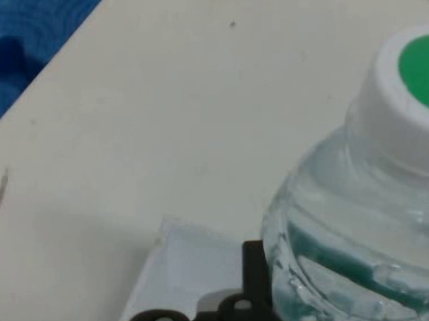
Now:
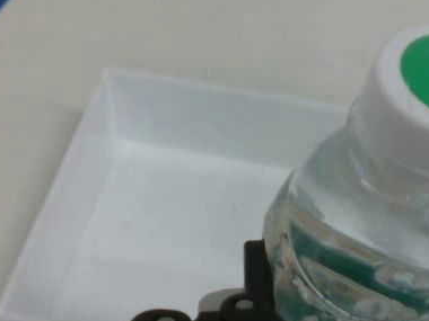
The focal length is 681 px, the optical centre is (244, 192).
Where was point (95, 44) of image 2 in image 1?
[158, 133]
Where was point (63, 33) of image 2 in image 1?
[118, 113]
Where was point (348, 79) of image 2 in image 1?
out of view
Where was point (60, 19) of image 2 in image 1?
[116, 92]
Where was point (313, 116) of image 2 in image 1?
out of view
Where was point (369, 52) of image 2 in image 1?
out of view
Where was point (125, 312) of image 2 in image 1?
out of view
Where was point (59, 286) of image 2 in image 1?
out of view
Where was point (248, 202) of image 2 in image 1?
out of view
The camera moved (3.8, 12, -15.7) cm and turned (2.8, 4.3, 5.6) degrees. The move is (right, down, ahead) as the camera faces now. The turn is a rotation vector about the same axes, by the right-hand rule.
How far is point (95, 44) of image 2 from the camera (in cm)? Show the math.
Match in image 1: (158, 133)
Lens distortion: small
Without the rotation = (158, 133) rotated by (-2.8, -4.3, -5.6) degrees = (102, 177)
Shift in y = 177 - 44 = 133 px
Pixels from centre = 177 - 192 = -15 px
Depth = (focal length × move down - pixels from centre × move ahead) / shift = (681 × 12 - (-15) × (-15.7)) / 133 = (8172 - 235.5) / 133 = 7936.5 / 133 = 59.7 cm
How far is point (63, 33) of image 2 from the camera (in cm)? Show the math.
Match in image 1: (118, 113)
Lens distortion: small
Without the rotation = (118, 113) rotated by (-2.8, -4.3, -5.6) degrees = (59, 161)
Shift in y = 161 - 33 = 128 px
Pixels from centre = 161 - 192 = -31 px
Depth = (focal length × move down - pixels from centre × move ahead) / shift = (681 × 12 - (-31) × (-15.7)) / 128 = (8172 - 486.7) / 128 = 7685.3 / 128 = 60.0 cm
